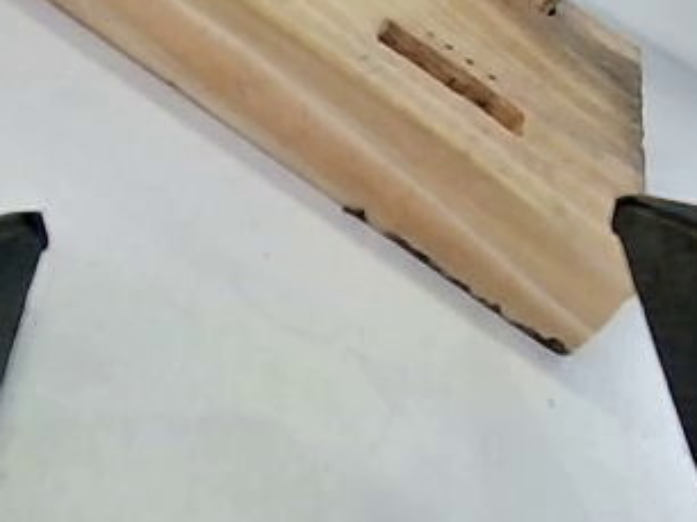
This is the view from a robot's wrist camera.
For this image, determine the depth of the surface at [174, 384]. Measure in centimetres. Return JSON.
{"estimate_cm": 10.7}
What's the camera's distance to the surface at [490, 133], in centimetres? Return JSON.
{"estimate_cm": 15.6}
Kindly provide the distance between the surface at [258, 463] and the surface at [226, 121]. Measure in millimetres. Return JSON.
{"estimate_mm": 80}
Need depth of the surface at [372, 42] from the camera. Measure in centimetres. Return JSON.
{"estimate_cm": 15.5}
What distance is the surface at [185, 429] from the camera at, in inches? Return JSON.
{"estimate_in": 4.1}
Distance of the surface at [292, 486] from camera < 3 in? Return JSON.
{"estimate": false}
